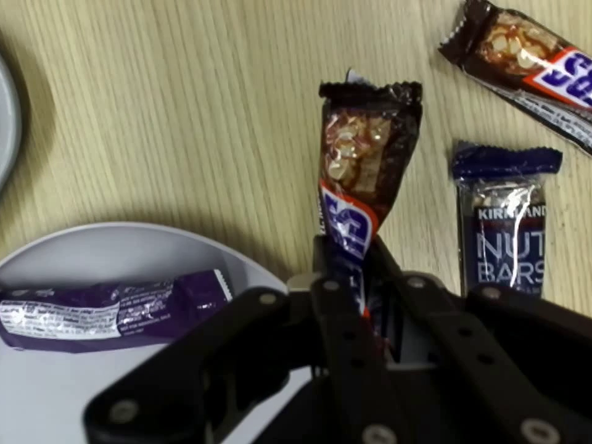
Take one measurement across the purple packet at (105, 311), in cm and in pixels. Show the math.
Real size: about 3.6 cm
Edges: (103, 284), (108, 350)
Size in pixels = sqrt((108 - 103)^2 + (350 - 284)^2) = 66 px
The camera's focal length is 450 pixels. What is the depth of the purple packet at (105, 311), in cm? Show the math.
Distance = focal length * real size / size in pixels = 450 * 3.6 / 66 = 24.5 cm
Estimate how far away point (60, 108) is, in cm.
25.0
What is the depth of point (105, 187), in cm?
25.5
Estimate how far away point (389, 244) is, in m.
0.24
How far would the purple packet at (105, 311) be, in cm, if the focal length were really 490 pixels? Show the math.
Distance = focal length * real size / size in pixels = 490 * 3.6 / 66 = 26.7 cm
